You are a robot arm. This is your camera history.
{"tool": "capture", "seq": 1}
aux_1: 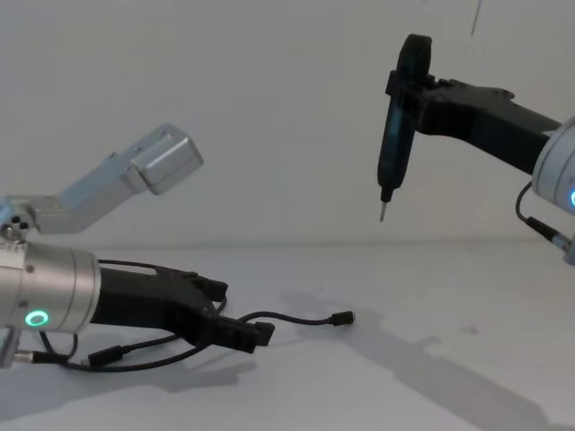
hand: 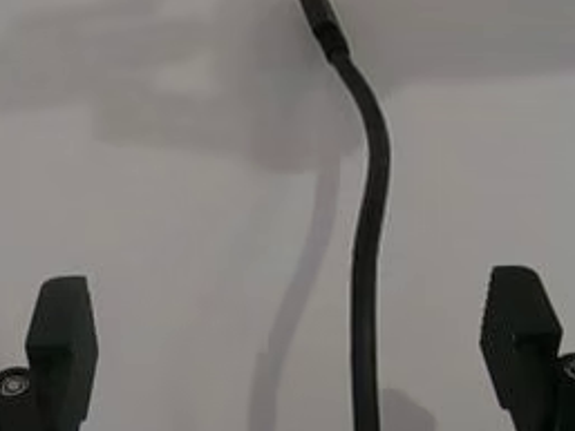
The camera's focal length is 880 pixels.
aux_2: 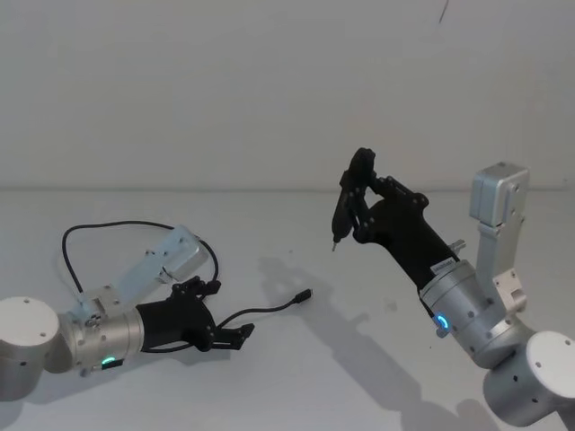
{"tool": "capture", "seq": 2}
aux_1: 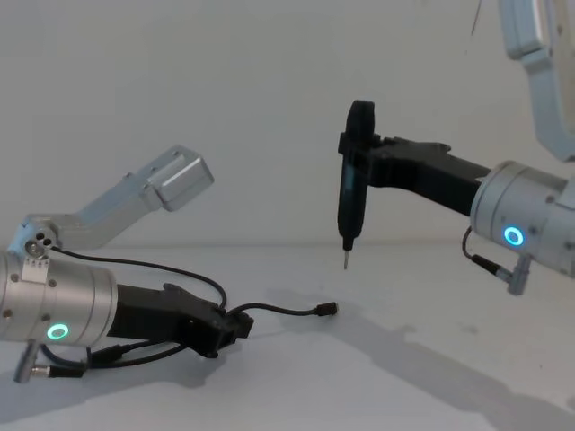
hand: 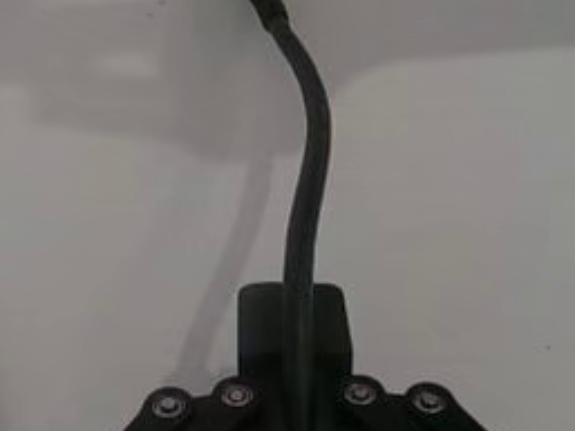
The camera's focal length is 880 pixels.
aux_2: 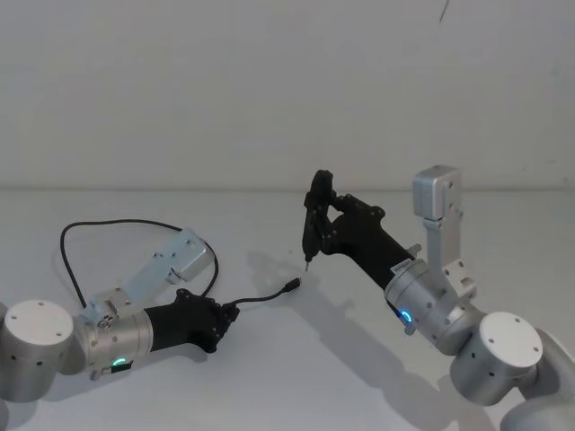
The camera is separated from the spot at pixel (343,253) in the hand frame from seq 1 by 26 cm.
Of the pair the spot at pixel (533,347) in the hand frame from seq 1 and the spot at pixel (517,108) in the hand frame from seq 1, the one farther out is the spot at pixel (517,108) in the hand frame from seq 1.
